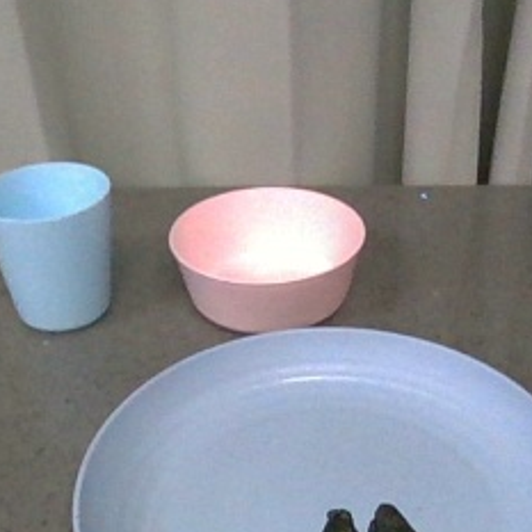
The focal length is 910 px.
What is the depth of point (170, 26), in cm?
66.1
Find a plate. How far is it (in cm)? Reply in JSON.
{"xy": [208, 482], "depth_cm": 43.6}
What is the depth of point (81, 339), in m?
0.55
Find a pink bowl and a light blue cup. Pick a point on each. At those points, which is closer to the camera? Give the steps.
Pink bowl: pixel (266, 254), depth ≈ 61.6 cm
Light blue cup: pixel (67, 243), depth ≈ 51.9 cm
Comparison: 51.9 < 61.6
Answer: light blue cup
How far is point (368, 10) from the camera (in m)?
0.66
